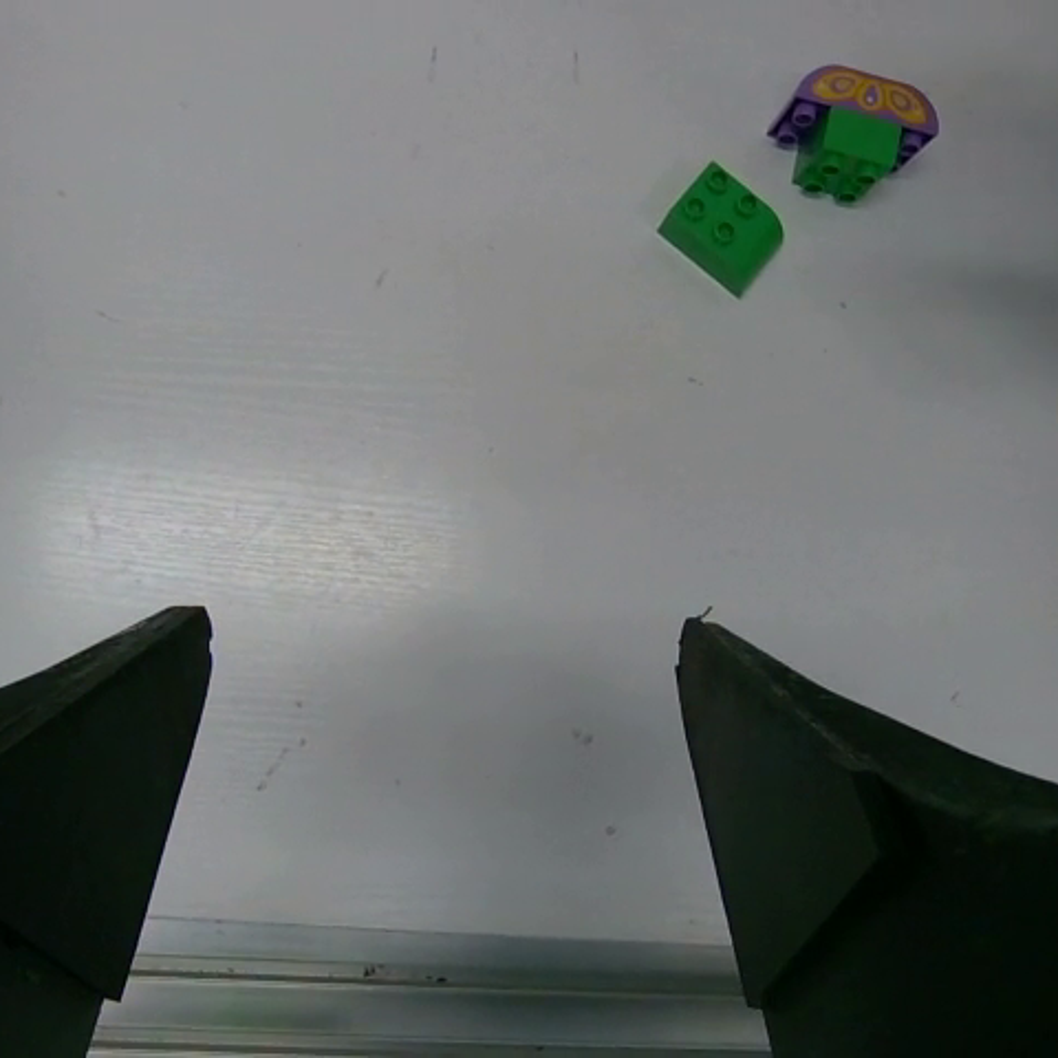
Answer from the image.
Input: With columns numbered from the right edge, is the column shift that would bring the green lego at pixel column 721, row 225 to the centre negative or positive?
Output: positive
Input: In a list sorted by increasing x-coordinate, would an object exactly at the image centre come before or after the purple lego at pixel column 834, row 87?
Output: before
